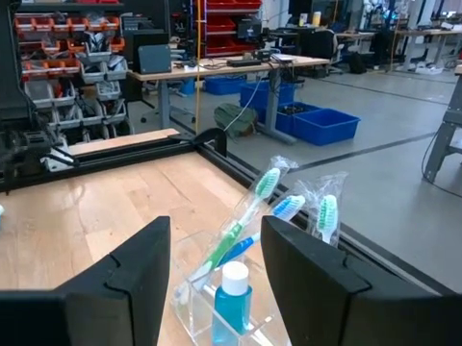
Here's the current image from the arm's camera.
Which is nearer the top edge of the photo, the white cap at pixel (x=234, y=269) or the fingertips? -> the fingertips
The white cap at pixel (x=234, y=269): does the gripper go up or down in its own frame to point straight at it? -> down
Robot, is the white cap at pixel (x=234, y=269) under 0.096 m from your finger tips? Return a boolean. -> false
